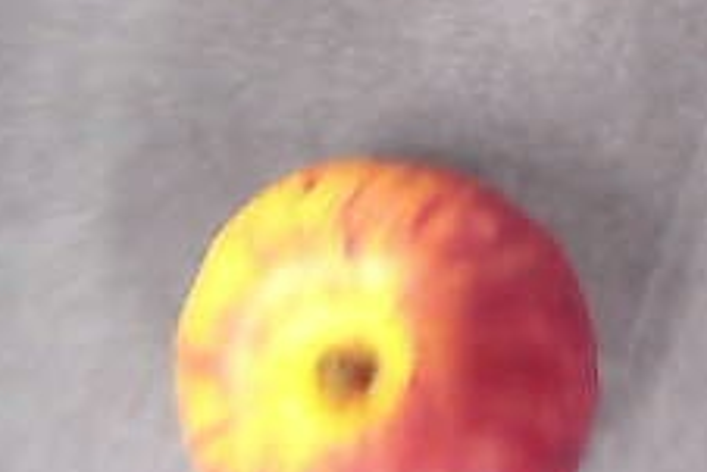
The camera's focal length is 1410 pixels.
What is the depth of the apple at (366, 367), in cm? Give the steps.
True span ≈ 6.9 cm
Opposite edges: (176, 367), (595, 367)
Apparent span = 595 - 176 = 419 px
Distance = focal length * true span / apparent span = 1410 * 6.9 / 419 = 23.2 cm
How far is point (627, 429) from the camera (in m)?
0.276
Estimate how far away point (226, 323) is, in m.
0.226
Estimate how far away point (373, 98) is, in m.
0.291
